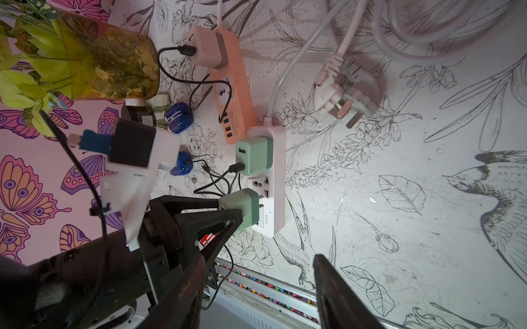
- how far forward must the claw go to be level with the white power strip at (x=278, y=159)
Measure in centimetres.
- 17.2 cm.
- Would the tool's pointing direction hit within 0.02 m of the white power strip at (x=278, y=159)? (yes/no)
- No.
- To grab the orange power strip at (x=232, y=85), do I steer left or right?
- Left.
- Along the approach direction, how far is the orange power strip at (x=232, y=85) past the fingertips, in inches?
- 9.1 in.
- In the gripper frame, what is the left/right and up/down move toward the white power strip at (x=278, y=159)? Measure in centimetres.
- Right 2.5 cm / down 2.6 cm.
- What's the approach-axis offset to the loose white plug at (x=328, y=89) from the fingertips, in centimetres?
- 14.2 cm.
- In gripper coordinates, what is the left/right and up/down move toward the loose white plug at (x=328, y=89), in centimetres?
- Right 7.1 cm / up 6.4 cm.
